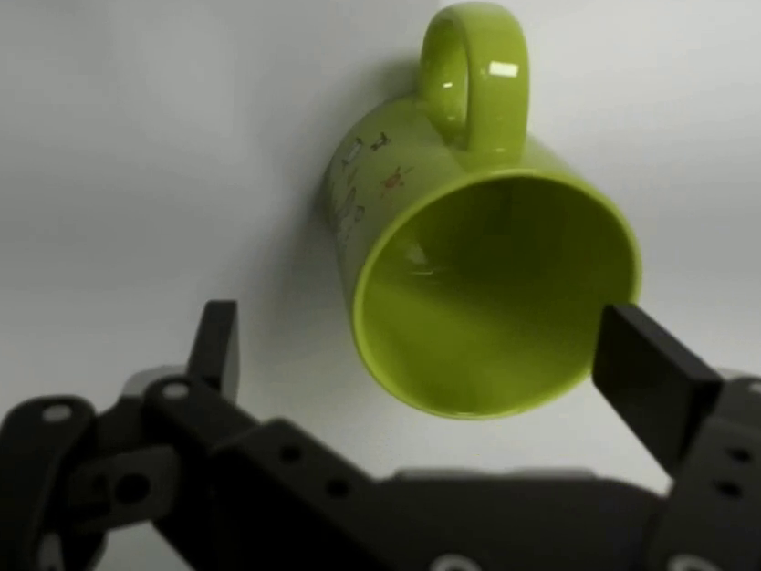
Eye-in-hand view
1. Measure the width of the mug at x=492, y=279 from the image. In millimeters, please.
71 millimeters
